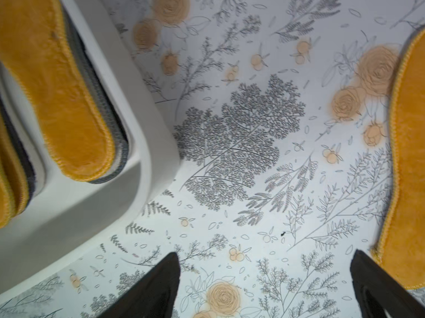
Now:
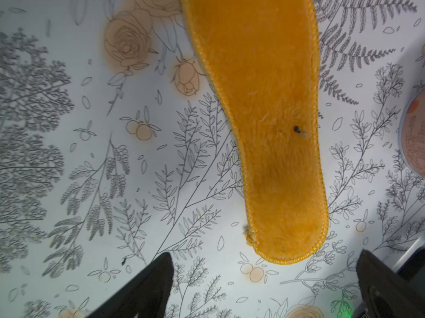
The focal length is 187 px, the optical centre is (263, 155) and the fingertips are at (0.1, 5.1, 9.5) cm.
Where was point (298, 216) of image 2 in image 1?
[419, 254]
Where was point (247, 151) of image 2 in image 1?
[402, 196]
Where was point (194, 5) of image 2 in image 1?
[401, 97]
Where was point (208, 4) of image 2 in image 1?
[410, 99]
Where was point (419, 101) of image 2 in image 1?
out of view
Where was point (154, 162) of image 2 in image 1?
[330, 178]
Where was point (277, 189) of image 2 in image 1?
[412, 229]
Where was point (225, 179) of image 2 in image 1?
[371, 207]
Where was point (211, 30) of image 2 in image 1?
[407, 115]
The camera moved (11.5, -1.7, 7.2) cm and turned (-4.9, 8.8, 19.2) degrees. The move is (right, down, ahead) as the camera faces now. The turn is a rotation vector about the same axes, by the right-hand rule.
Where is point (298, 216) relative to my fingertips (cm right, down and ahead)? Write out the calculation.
In image 1: (419, 254)
Lens distortion: small
Without the rotation = (419, 254) rotated by (4.9, -8.8, -19.2) degrees = (390, 181)
Disparity in x = 390 - 298 = 92 px
Pixels from centre = 390 - 263 = 127 px
Depth = (focal length * move right - pixels from centre * move ahead) / disparity = (187 * 11.5 - 127 * 7.2) / 92 = (2150.5 - 914.4) / 92 = 1236.1 / 92 = 13.4 cm
Right of the camera ≈ 2.5 cm
Down from the camera ≈ 4.1 cm
From the fingertips = (right, down, depth) - fingertips = (2.5, 4.1, 13.4) - (0.1, 5.1, 9.5) = (2.4, -1.0, 3.9) cm
Would the fingertips close on that exact spot? no
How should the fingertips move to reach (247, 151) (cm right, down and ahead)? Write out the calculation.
In image 1: (402, 196)
Lens distortion: small
Without the rotation = (402, 196) rotated by (4.9, -8.8, -19.2) degrees = (364, 138)
Disparity in x = 364 - 247 = 117 px
Pixels from centre = 364 - 263 = 101 px
Depth = (focal length * move right - pixels from centre * move ahead) / disparity = (187 * 11.5 - 101 * 7.2) / 117 = (2150.5 - 727.2) / 117 = 1423.3 / 117 = 12.2 cm
Right of the camera = (x - centre x) * depth / focal length = (247 - 263) * 12.2 / 187 = -1.0 cm
Down from the camera = (y - centre y) * depth / focal length = (151 - 155) * 12.2 / 187 = -0.3 cm
From the fingertips = (right, down, depth) - fingertips = (-1.0, -0.3, 12.2) - (0.1, 5.1, 9.5) = (-1.1, -5.4, 2.7) cm
Would the fingertips close on that exact spot? no
